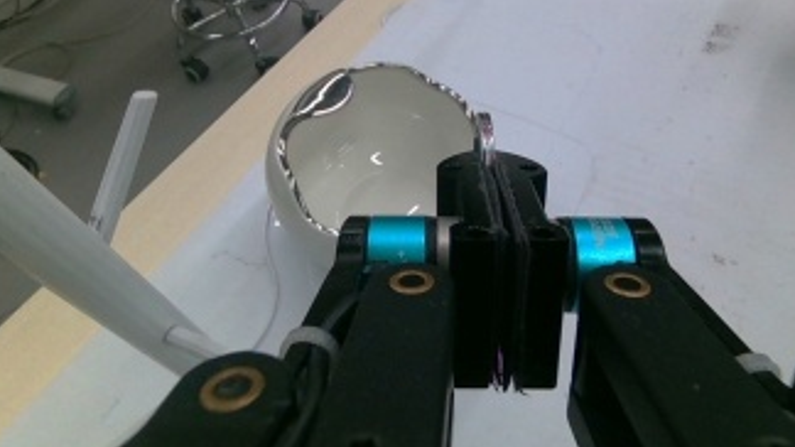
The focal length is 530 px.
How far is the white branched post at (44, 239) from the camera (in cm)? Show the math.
Physical span: about 1.9 cm
Edge pixels: (20, 267), (70, 211)
Span in pixels = sqrt((70 - 20)^2 + (267 - 211)^2) = 75 px
Depth = focal length * physical span / span in pixels = 530 * 1.9 / 75 = 13.4 cm
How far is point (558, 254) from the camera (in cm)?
8.1
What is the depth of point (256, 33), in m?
1.51
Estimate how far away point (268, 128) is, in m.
0.47
